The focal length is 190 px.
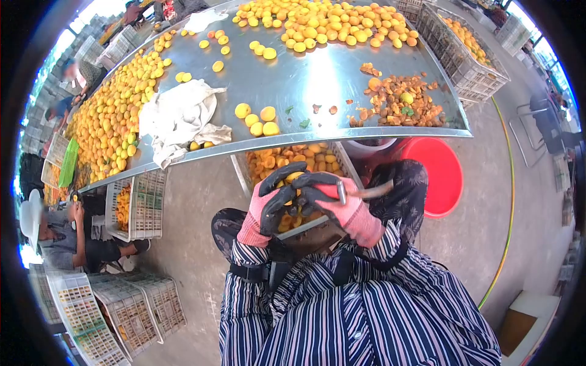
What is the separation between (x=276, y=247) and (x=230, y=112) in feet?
1.390

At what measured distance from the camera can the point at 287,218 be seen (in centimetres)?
62.5

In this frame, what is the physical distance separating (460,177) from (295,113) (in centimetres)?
67.4

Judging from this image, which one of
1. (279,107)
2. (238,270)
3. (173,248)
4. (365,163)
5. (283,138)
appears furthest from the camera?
(173,248)

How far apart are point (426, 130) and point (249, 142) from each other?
46.5cm

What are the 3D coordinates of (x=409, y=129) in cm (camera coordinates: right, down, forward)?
(27.9, -15.6, 40.9)

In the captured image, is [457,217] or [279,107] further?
[457,217]

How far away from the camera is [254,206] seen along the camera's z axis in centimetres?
29.7

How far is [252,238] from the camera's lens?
0.987ft

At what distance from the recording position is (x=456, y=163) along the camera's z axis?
1.820 feet

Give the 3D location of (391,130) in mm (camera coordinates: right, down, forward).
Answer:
(225, -145, 412)

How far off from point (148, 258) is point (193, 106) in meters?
1.087

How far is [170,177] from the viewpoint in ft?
3.094

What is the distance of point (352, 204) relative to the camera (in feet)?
0.896

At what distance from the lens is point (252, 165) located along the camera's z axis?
77.9cm

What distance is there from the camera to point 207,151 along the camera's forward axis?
44.7 cm

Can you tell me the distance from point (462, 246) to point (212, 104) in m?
1.410

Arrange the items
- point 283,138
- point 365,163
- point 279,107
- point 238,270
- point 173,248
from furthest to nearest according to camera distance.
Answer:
point 173,248 > point 365,163 > point 279,107 > point 283,138 > point 238,270

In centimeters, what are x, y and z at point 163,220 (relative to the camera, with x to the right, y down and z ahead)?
(-82.8, 18.6, 90.0)

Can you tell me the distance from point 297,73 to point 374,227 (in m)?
0.517

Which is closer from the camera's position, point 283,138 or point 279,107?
point 283,138

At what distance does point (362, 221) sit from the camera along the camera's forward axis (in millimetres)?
274

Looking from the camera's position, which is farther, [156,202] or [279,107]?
[156,202]
